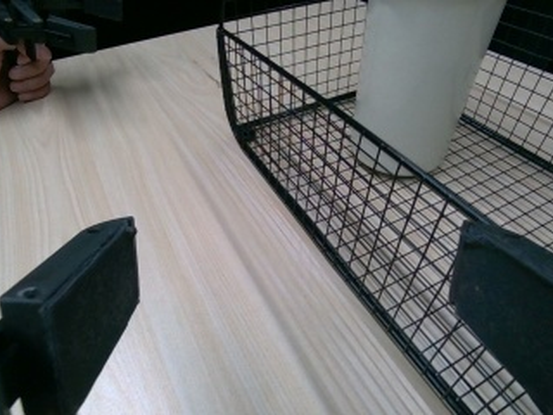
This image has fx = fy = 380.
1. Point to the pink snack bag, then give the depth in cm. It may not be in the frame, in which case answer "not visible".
not visible
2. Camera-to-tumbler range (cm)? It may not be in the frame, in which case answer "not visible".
24.2
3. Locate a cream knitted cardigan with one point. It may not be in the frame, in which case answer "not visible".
not visible
